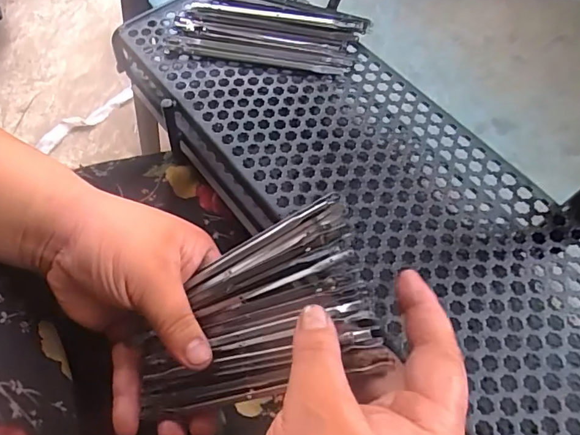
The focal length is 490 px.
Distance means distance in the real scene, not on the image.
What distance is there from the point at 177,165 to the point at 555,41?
38.5 cm

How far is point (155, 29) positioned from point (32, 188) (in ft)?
0.576

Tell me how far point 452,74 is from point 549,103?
86mm

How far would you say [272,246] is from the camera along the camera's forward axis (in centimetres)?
26.5

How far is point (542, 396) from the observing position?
0.883 feet

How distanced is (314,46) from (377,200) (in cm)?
13.1

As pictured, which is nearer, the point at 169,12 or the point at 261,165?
the point at 261,165

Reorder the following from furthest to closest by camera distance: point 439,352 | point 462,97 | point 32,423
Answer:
point 462,97 → point 32,423 → point 439,352

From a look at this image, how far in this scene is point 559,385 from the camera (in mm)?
272

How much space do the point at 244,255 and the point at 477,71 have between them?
1.094 feet

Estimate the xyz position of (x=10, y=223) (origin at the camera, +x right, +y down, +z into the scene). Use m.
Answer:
(-0.159, 0.004, 0.259)

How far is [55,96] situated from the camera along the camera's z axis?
3.191ft

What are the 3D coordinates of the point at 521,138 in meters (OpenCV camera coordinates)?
(0.198, -0.070, 0.448)

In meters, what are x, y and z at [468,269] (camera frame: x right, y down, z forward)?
(0.100, 0.028, 0.296)

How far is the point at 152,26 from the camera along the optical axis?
36.9 cm

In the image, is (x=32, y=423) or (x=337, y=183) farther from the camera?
(x=337, y=183)

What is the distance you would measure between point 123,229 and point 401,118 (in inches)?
7.96

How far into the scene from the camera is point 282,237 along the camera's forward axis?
0.263m

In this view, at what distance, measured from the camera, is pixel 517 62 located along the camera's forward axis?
486 mm

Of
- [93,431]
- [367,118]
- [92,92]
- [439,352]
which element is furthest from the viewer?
[92,92]

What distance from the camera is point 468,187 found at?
32.3 centimetres

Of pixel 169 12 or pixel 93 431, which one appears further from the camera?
pixel 169 12

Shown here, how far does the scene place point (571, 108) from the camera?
1.504ft
